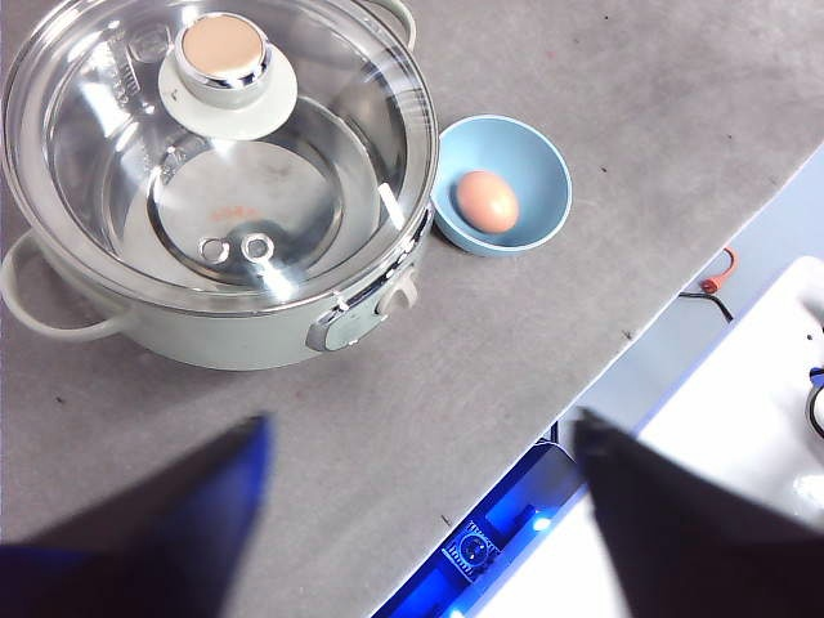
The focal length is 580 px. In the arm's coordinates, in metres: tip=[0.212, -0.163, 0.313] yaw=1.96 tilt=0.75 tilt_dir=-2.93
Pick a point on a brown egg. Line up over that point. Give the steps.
Brown egg: pixel (488, 201)
Where the gripper would land: (353, 504)
Offset right in the picture ≈ 0.100 m
Offset up in the picture ≈ 0.235 m
Picture right, in the arm's axes = (cos(yaw), sin(yaw)) = (cos(1.96), sin(1.96)) = (-0.379, 0.925)
Picture up, in the arm's axes = (-sin(yaw), cos(yaw)) = (-0.925, -0.379)
Move = offset right × picture right + offset up × picture up = 0.100 × (-0.379, 0.925) + 0.235 × (-0.925, -0.379) = (-0.255, 0.003) m
New position = tip + move = (0.212, -0.163) + (-0.255, 0.003) = (-0.043, -0.160) m
Distance to move = √((-0.255)² + 0.003²) = 0.255 m
Already lined up (within 0.02 m)? 0.255 ≥ 0.02, so no
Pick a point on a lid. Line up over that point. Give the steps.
Lid: pixel (323, 116)
Where the gripper would land: (353, 504)
Offset right in the picture ≈ -0.036 m
Offset up in the picture ≈ 0.284 m
Picture right, in the arm's axes = (cos(yaw), sin(yaw)) = (cos(1.96), sin(1.96)) = (-0.379, 0.925)
Picture up, in the arm's axes = (-sin(yaw), cos(yaw)) = (-0.925, -0.379)
Move = offset right × picture right + offset up × picture up = -0.036 × (-0.379, 0.925) + 0.284 × (-0.925, -0.379) = (-0.249, -0.141) m
New position = tip + move = (0.212, -0.163) + (-0.249, -0.141) = (-0.037, -0.304) m
Distance to move = √((-0.249)² + (-0.141)²) = 0.286 m
Already lined up (within 0.02 m)? 0.286 ≥ 0.02, so no
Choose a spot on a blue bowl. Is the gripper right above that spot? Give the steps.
Blue bowl: pixel (547, 160)
Where the gripper would land: (353, 504)
Offset right in the picture ≈ 0.144 m
Offset up in the picture ≈ 0.261 m
Picture right, in the arm's axes = (cos(yaw), sin(yaw)) = (cos(1.96), sin(1.96)) = (-0.379, 0.925)
Picture up, in the arm's axes = (-sin(yaw), cos(yaw)) = (-0.925, -0.379)
Move = offset right × picture right + offset up × picture up = 0.144 × (-0.379, 0.925) + 0.261 × (-0.925, -0.379) = (-0.296, 0.034) m
New position = tip + move = (0.212, -0.163) + (-0.296, 0.034) = (-0.084, -0.129) m
Distance to move = √((-0.296)² + 0.034²) = 0.298 m
Lined up (within 0.02 m)? 0.298 ≥ 0.02, so no
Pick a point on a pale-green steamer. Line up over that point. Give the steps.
Pale-green steamer: pixel (195, 337)
Where the gripper would land: (353, 504)
Offset right in the picture ≈ -0.099 m
Offset up in the picture ≈ 0.086 m
Picture right, in the arm's axes = (cos(yaw), sin(yaw)) = (cos(1.96), sin(1.96)) = (-0.379, 0.925)
Picture up, in the arm's axes = (-sin(yaw), cos(yaw)) = (-0.925, -0.379)
Move = offset right × picture right + offset up × picture up = -0.099 × (-0.379, 0.925) + 0.086 × (-0.925, -0.379) = (-0.042, -0.124) m
New position = tip + move = (0.212, -0.163) + (-0.042, -0.124) = (0.170, -0.287) m
Distance to move = √((-0.042)² + (-0.124)²) = 0.131 m
Already lined up (within 0.02 m)? 0.131 ≥ 0.02, so no
